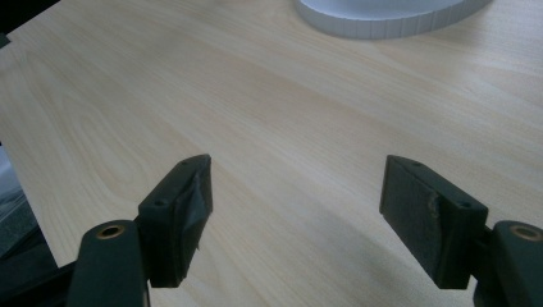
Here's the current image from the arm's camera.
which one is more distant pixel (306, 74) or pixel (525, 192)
pixel (306, 74)
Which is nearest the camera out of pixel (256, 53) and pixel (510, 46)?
pixel (510, 46)
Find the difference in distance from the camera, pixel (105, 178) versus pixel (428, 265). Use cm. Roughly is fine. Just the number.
12
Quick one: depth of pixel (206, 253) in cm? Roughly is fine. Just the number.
15
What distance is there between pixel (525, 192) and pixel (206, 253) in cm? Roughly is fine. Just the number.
16
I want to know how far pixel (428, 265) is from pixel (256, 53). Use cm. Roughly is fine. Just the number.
20
